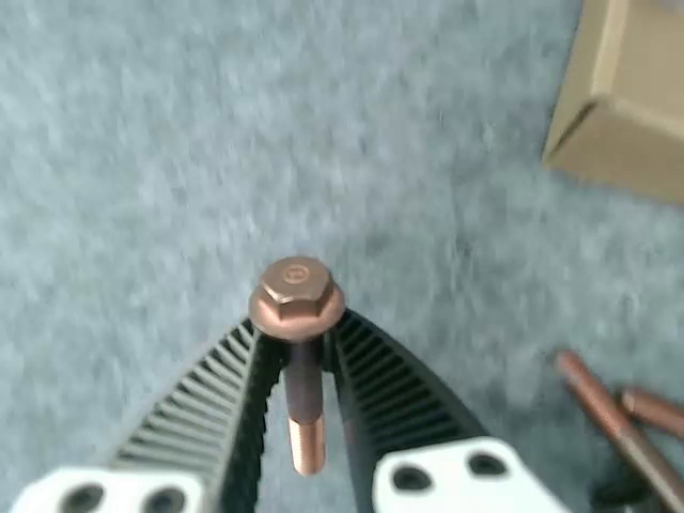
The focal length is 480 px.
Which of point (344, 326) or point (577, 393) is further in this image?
point (577, 393)

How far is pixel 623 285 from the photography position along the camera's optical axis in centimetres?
16.1

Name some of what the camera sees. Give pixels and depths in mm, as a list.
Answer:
- bolt (298, 297): 100 mm

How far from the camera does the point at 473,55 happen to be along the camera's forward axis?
0.18 m

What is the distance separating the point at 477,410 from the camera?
0.16m

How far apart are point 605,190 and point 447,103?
0.06 metres

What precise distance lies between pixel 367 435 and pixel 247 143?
127mm

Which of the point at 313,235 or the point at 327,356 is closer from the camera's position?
the point at 327,356

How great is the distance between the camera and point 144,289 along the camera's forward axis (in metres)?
0.17

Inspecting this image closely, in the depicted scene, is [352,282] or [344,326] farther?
[352,282]

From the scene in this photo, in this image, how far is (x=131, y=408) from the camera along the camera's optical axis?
162 mm

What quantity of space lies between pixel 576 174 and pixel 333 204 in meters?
0.09

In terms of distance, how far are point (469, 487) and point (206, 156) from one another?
0.15m

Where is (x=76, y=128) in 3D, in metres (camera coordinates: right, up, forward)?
(-0.102, 0.050, 0.185)

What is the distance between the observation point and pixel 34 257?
17.5 cm

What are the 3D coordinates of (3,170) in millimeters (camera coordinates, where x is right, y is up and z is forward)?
(-128, 33, 183)

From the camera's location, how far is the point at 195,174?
0.18m

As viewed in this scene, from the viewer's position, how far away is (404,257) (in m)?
0.17
